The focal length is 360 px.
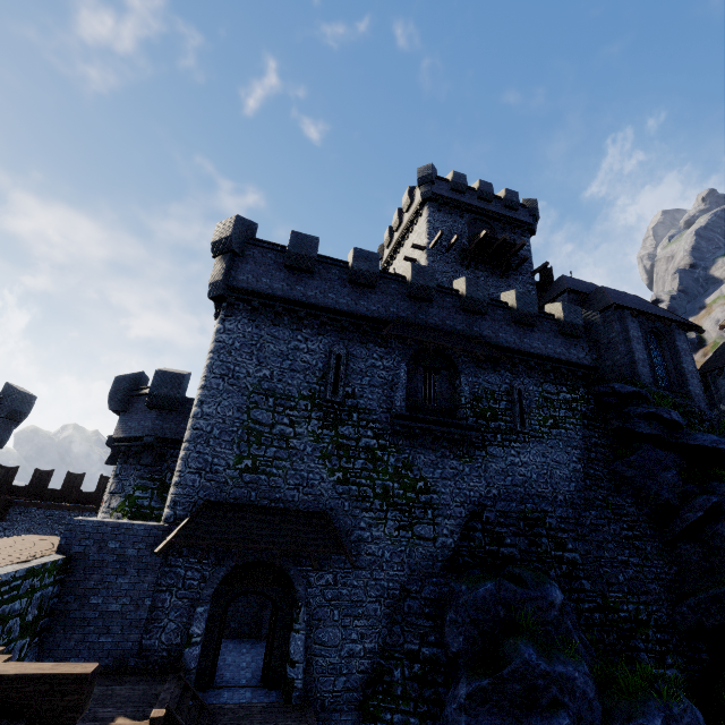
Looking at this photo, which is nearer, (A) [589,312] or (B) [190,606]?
(B) [190,606]

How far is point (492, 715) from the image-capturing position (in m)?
9.98

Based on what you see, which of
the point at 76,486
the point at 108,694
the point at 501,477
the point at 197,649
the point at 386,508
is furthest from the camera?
the point at 76,486

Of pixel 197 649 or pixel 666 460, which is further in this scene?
pixel 666 460

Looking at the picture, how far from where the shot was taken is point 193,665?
10.9m

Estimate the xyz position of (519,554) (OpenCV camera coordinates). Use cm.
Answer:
(633, 775, 1462)

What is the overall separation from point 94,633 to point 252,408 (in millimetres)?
7954

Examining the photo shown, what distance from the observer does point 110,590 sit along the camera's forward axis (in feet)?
36.2

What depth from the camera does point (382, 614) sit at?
1300 centimetres

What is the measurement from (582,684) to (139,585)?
1337cm

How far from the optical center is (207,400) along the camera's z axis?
13.9 metres

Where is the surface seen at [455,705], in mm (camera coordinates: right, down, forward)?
(2645, 9697, 10258)

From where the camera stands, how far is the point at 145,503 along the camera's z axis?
16.3 m

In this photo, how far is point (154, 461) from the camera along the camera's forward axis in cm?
1681

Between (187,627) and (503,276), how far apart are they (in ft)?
93.6

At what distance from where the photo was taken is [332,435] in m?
14.8

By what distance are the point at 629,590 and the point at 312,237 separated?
20.7 m

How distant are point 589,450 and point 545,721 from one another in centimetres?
1178

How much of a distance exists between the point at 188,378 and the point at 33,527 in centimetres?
1541

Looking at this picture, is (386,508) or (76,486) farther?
(76,486)

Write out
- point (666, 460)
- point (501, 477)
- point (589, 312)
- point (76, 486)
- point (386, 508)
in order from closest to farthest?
point (386, 508) < point (501, 477) < point (666, 460) < point (589, 312) < point (76, 486)

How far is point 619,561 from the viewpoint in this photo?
15.8 m

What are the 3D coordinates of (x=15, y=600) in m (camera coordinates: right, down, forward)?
(-8.20, 5.63, 8.56)
